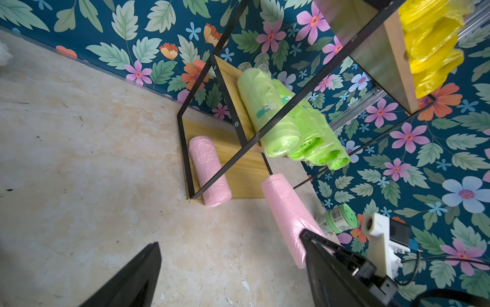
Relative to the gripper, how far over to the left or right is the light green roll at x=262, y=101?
0.037 meters to the right
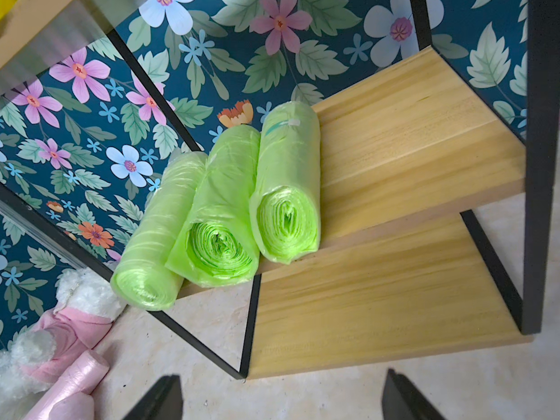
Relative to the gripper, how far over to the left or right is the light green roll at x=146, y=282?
0.090 meters to the left
